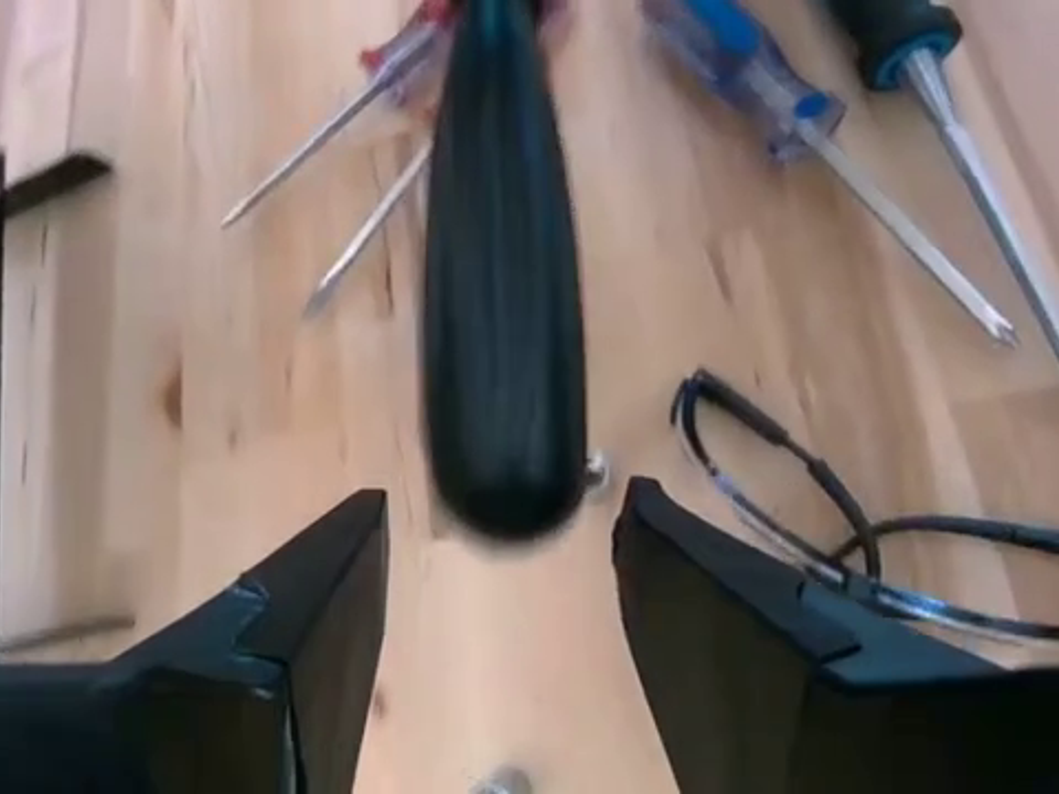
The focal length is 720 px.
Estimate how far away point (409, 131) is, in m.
0.35
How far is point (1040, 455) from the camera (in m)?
0.23
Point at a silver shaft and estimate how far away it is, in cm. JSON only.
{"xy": [925, 69], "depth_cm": 25.2}
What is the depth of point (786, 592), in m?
0.07
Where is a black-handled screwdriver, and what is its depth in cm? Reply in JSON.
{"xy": [905, 31], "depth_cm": 24.9}
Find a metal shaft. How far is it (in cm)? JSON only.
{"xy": [885, 210], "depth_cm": 24.8}
